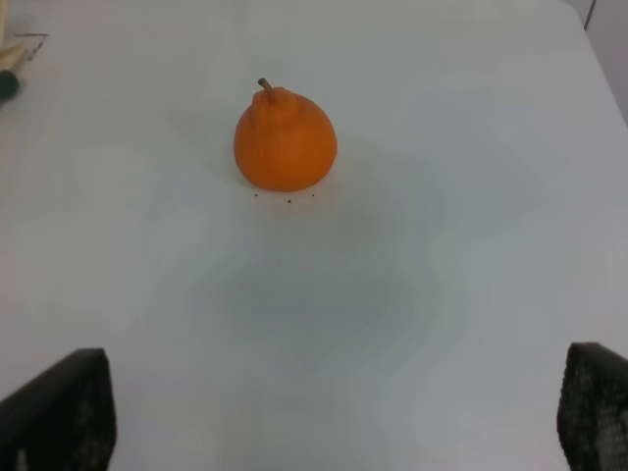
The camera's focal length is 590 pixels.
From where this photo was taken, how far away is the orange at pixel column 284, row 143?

Approximately 445 mm

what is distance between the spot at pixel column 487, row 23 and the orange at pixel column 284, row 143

Approximately 331 mm

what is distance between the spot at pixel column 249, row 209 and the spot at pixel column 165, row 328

Approximately 123 mm

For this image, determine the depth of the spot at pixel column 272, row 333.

Approximately 416 mm

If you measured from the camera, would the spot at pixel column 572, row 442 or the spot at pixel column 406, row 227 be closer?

The spot at pixel column 572, row 442

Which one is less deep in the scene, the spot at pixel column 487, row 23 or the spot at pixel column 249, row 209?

The spot at pixel column 249, row 209

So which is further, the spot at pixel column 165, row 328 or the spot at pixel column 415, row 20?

The spot at pixel column 415, row 20

